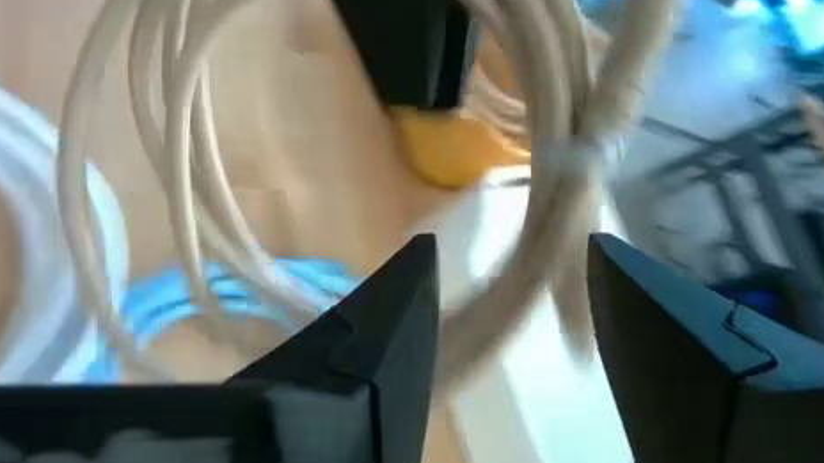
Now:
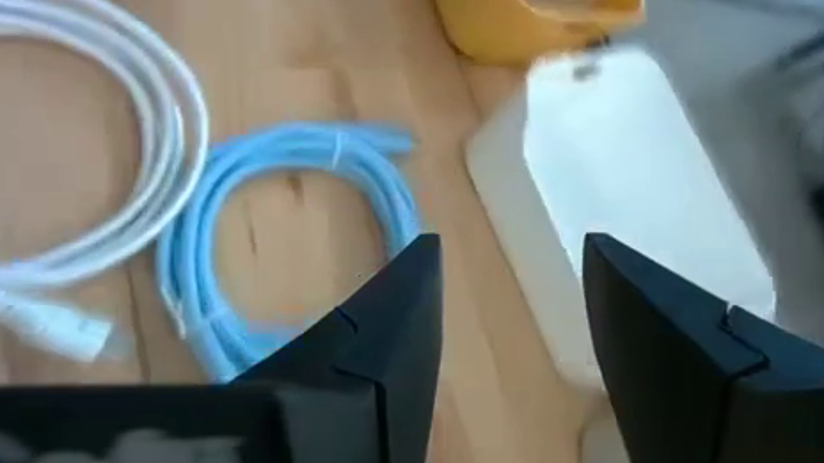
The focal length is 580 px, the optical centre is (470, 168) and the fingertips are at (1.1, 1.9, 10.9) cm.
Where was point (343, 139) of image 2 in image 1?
[283, 274]
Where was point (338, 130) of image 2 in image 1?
[278, 266]
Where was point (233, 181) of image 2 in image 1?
[151, 333]
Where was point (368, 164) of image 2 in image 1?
[307, 299]
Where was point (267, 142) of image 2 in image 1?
[189, 287]
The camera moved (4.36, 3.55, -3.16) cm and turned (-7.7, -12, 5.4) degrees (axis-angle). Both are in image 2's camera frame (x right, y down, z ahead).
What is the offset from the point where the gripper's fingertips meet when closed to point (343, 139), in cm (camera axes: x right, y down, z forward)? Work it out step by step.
In image 1: (283, 274)
Lens distortion: small
Without the rotation = (283, 274) rotated by (7.7, 12, -5.4) degrees = (419, 203)
Disparity in x = 419 - 343 = 76 px
Pixels from centre = 419 - 470 = -51 px
Depth = (focal length * move right - pixels from centre * move ahead) / disparity = (580 * 4.36 - (-51) * (-3.16)) / 76 = (2528.8 - 161.16) / 76 = 2367.64 / 76 = 31.2 cm
Right of the camera = (x - centre x) * depth / focal length = (343 - 470) * 31.2 / 580 = -6.8 cm
Down from the camera = (y - centre y) * depth / focal length = (139 - 168) * 31.2 / 580 = -1.6 cm
Offset = (right, down, depth) - fingertips = (-6.8, -1.6, 31.2) - (1.1, 1.9, 10.9) = (-7.9, -3.5, 20.3) cm
Between the fingers? no
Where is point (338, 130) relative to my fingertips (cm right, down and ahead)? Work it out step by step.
In image 1: (278, 266)
Lens distortion: small
Without the rotation = (278, 266) rotated by (7.7, 12, -5.4) degrees = (413, 195)
Disparity in x = 413 - 338 = 75 px
Pixels from centre = 413 - 470 = -57 px
Depth = (focal length * move right - pixels from centre * move ahead) / disparity = (580 * 4.36 - (-57) * (-3.16)) / 75 = (2528.8 - 180.12) / 75 = 2348.68 / 75 = 31.3 cm
Right of the camera = (x - centre x) * depth / focal length = (338 - 470) * 31.3 / 580 = -7.1 cm
Down from the camera = (y - centre y) * depth / focal length = (130 - 168) * 31.3 / 580 = -2.1 cm
Offset = (right, down, depth) - fingertips = (-7.1, -2.1, 31.3) - (1.1, 1.9, 10.9) = (-8.2, -4.0, 20.4) cm
Between the fingers? no
